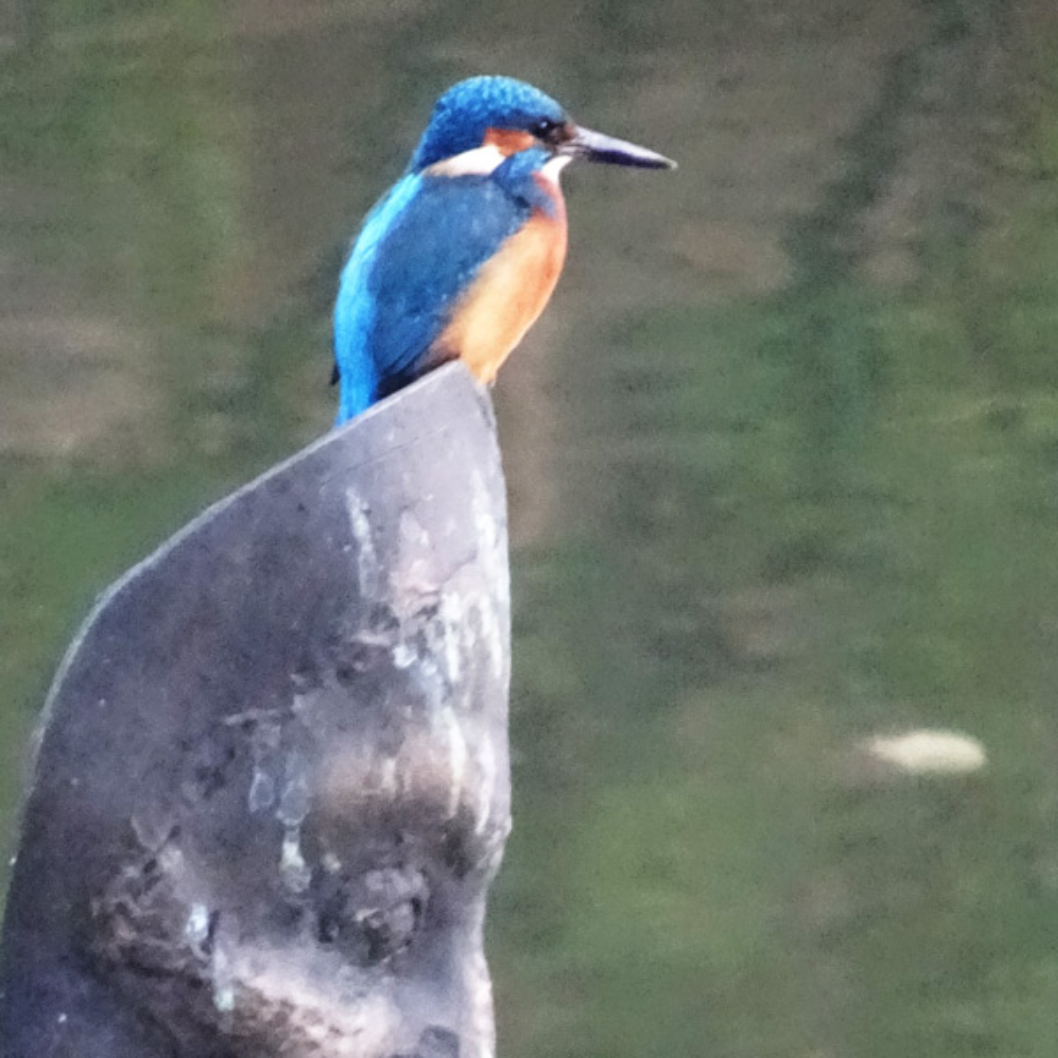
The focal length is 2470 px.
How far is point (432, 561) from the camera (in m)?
0.61
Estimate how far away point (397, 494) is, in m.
0.60
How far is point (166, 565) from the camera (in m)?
0.59
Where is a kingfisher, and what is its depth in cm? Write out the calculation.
Pixel: (462, 238)
Edges: (339, 422), (558, 104)
Size in pixels = √((558 - 339)² + (422 - 104)²) = 386 px
Actual size ≈ 11.8 cm
Distance from the camera = focal length · actual size / size in pixels = 2470 · 11.8 / 386 = 75.5 cm
